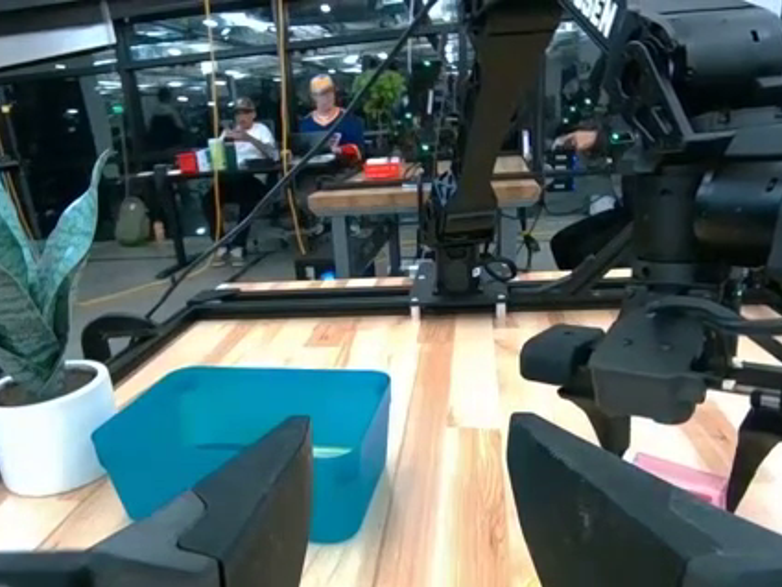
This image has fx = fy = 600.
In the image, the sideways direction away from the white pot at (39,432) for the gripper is right.
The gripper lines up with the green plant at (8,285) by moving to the left.
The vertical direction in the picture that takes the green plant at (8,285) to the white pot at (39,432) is down.
